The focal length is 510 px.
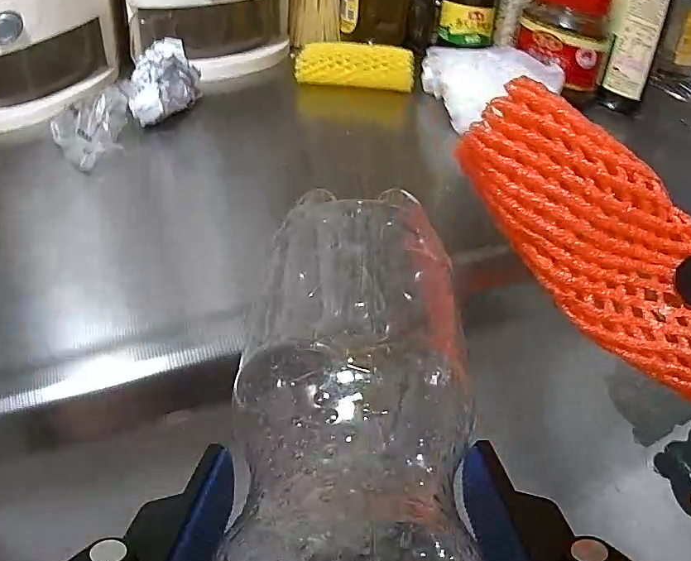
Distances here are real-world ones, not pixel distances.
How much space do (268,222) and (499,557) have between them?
0.207 meters

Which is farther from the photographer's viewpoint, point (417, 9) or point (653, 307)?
point (417, 9)

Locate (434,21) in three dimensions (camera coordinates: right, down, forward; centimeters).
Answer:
(8.5, -25.2, 44.5)

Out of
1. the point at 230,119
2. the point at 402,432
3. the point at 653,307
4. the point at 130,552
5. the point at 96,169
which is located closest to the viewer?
the point at 130,552

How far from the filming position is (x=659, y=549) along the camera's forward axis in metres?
0.839

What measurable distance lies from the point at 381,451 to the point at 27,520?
0.316 m

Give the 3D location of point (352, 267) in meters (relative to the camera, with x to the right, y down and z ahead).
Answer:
(0.002, -0.003, 0.122)

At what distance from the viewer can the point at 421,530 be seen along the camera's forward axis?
85 mm

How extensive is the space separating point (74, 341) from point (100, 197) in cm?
11.4

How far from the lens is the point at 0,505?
254 millimetres

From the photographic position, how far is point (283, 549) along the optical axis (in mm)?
81

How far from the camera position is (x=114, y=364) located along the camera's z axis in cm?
19.0

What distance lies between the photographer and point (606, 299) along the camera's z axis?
0.557 ft

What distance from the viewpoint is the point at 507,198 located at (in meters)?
0.194

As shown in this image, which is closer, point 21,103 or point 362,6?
point 21,103

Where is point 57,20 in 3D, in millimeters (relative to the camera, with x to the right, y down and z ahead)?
(-228, -213, 322)

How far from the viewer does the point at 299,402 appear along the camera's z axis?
102mm

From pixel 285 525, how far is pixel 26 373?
15.7cm

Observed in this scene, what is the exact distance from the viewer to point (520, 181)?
18.8 cm

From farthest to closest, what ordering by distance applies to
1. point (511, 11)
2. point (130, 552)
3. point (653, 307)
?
point (511, 11)
point (653, 307)
point (130, 552)

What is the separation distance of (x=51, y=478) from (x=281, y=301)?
0.784 ft

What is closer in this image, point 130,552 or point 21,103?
point 130,552

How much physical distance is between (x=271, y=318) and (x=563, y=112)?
14.2 cm
